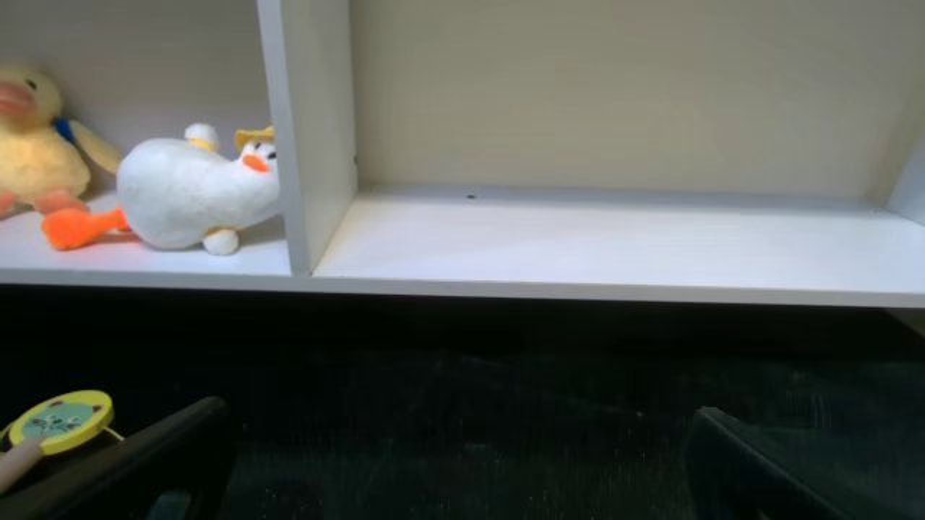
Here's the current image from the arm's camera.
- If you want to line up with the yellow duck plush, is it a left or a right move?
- Left
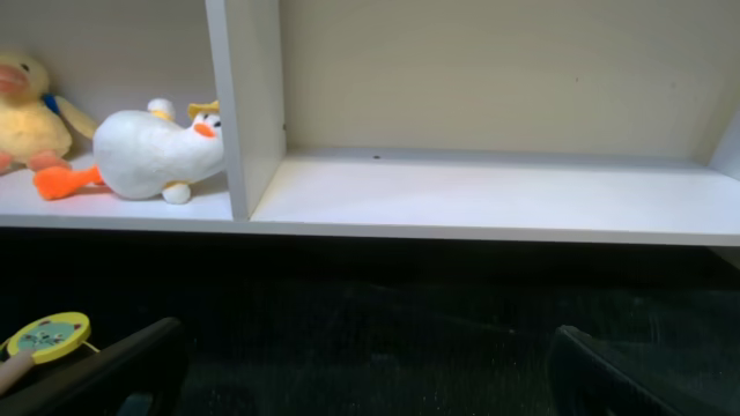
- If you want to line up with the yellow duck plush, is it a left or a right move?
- Left
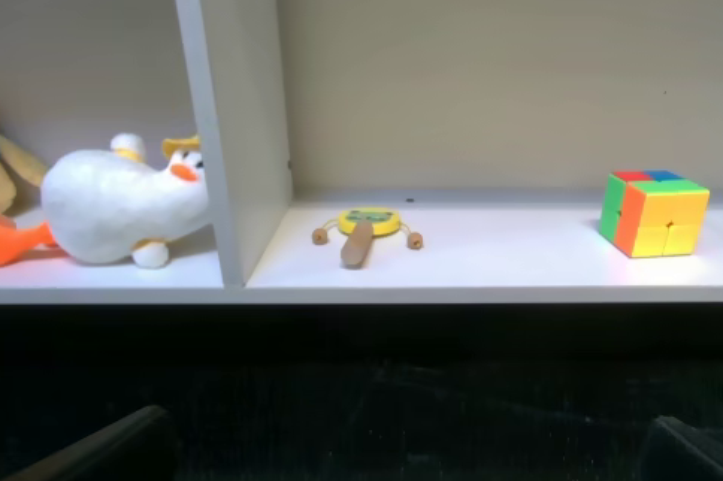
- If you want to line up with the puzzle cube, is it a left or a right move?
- Right
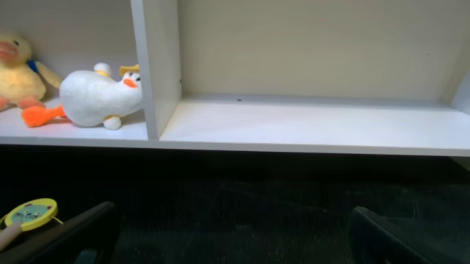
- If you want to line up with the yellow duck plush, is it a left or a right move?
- Left
